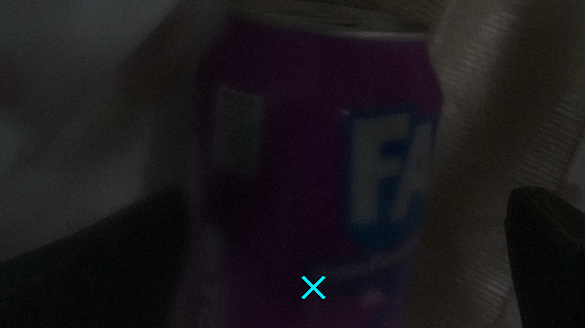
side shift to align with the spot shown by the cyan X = left 0.008 m
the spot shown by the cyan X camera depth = 0.138 m
